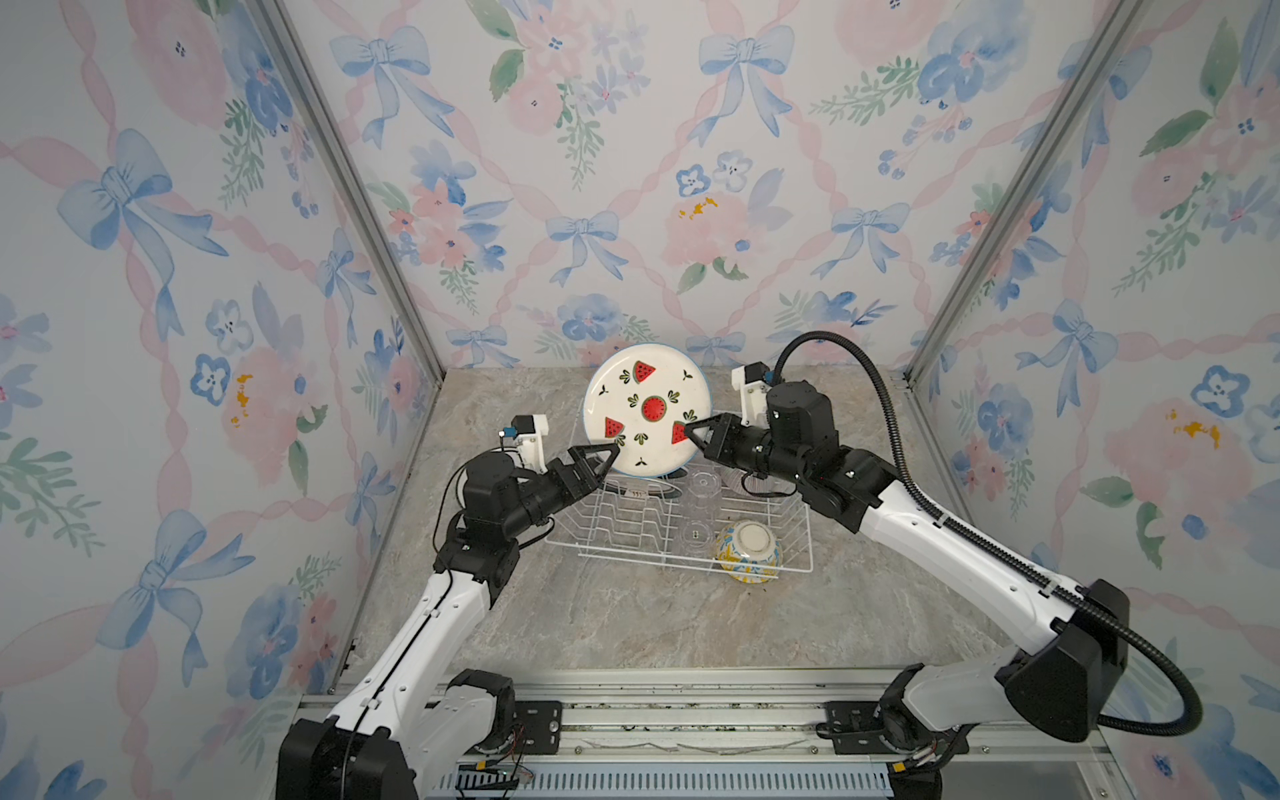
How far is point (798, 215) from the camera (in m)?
0.955
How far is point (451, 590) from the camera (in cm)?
53.8
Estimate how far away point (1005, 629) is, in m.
0.453
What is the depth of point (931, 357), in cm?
116.2
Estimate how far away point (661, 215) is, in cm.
96.0
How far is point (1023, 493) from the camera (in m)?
0.907
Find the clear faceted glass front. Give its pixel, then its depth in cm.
(703, 512), 93.8 cm
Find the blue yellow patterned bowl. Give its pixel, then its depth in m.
(745, 541), 0.871 m
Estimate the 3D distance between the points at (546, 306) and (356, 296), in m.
0.368
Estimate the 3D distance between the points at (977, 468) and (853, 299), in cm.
44.1
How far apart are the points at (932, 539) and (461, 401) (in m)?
1.010
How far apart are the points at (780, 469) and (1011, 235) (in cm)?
73.9
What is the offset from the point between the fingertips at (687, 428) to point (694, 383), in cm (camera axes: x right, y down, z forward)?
1.0, -6.7, 0.0
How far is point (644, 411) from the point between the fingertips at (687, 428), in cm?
7.3
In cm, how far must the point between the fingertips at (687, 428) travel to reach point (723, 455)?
11.0
